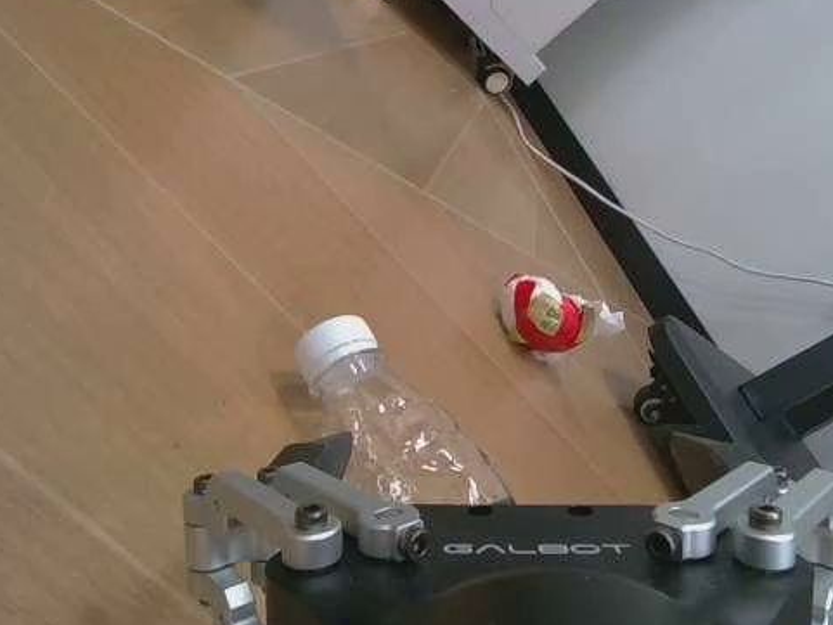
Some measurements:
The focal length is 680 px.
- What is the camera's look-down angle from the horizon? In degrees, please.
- 24 deg.
